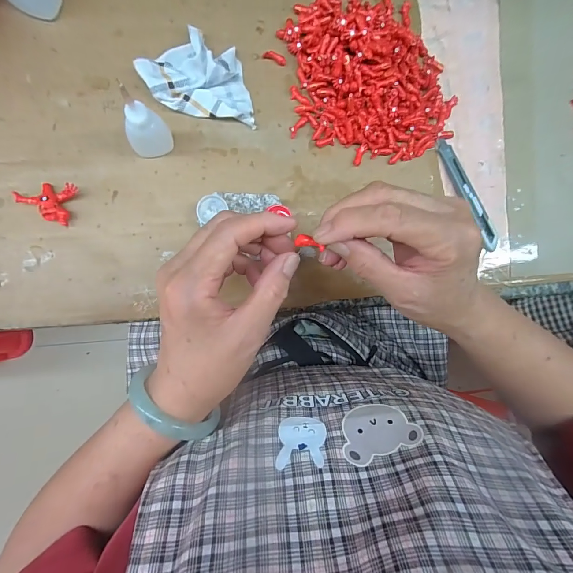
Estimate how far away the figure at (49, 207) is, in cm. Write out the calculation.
Endpoints: (11, 192), (78, 192)
Actual size ≈ 5.7 cm
Size in pixels = 78 - 11 = 67 px
Focal length ≈ 320 px
Distance from the camera = focal length · actual size / size in pixels = 320 · 5.7 / 67 = 27.2 cm
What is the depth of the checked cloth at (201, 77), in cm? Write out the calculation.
Endpoints: (132, 61), (255, 124)
Actual size ≈ 12.6 cm
Size in pixels = √((255 - 132)² + (124 - 61)²) = 138 px
Distance from the camera = focal length · actual size / size in pixels = 320 · 12.6 / 138 = 29.2 cm
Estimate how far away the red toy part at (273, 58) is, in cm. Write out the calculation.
Endpoints: (263, 53), (286, 63)
Actual size ≈ 2.4 cm
Size in pixels = √((286 - 263)² + (63 - 53)²) = 25 px
Distance from the camera = focal length · actual size / size in pixels = 320 · 2.4 / 25 = 30.7 cm
